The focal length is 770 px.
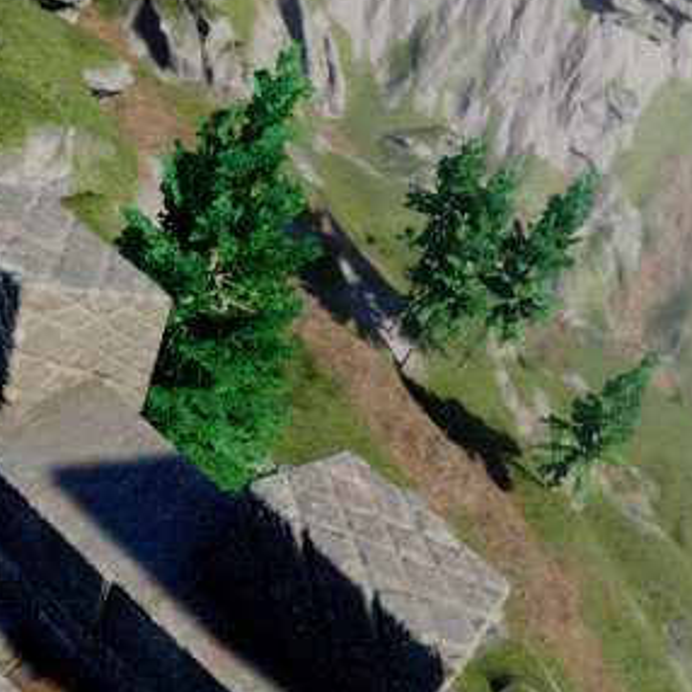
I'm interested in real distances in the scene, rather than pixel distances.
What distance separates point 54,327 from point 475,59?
80.0 metres

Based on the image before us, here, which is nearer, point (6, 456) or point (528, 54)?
point (6, 456)

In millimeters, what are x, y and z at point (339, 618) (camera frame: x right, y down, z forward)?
(-15, 1332, 3798)

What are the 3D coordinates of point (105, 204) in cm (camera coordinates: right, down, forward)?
(-865, -516, 2914)

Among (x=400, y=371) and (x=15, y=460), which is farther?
(x=400, y=371)

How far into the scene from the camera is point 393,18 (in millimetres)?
77090

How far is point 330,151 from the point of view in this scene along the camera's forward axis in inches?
2690

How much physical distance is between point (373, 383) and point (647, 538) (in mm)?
21639

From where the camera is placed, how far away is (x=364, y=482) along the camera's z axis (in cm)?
469

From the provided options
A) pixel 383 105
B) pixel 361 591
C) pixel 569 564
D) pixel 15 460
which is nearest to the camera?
pixel 361 591

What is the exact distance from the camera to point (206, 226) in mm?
13622

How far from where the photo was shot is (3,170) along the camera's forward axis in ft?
69.8

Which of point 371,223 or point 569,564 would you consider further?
point 371,223

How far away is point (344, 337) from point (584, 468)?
1457cm

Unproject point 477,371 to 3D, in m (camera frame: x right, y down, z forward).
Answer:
(9.17, 1.74, 52.19)

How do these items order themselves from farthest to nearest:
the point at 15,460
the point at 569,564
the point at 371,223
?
the point at 371,223 → the point at 569,564 → the point at 15,460

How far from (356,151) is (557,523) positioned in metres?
42.5

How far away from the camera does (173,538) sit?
460cm

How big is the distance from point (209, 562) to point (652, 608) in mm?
44340

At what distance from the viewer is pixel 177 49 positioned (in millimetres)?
46484

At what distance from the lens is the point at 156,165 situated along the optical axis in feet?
116

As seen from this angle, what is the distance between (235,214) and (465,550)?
10.2 meters

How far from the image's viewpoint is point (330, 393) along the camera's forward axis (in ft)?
128
